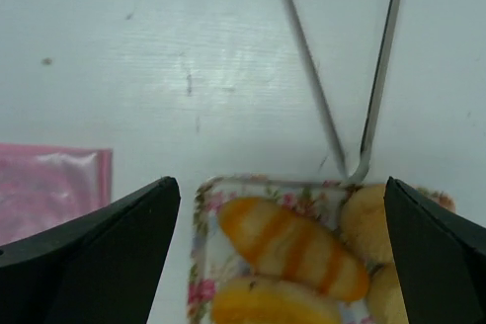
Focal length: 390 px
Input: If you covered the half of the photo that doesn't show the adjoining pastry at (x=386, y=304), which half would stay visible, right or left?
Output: Right
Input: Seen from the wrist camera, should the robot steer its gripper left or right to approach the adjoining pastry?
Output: Right
